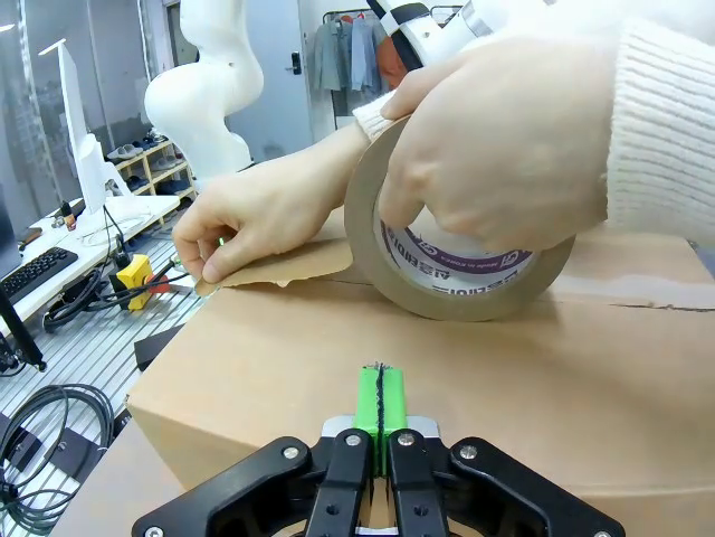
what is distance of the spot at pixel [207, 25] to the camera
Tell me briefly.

Around 51.2 centimetres.

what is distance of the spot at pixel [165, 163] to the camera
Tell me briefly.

Around 307.1 centimetres.

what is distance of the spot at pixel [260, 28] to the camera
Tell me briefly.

Around 316.4 centimetres.

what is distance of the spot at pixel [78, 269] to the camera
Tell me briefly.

Around 71.7 centimetres.

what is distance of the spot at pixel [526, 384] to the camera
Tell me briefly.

Around 17.1 centimetres.

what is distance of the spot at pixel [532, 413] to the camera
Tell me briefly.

Around 15.7 centimetres.

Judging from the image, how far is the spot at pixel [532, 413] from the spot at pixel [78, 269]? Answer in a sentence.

I get 87.6 centimetres.

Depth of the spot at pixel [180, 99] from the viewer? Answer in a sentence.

It's roughly 51.2 centimetres from the lens.

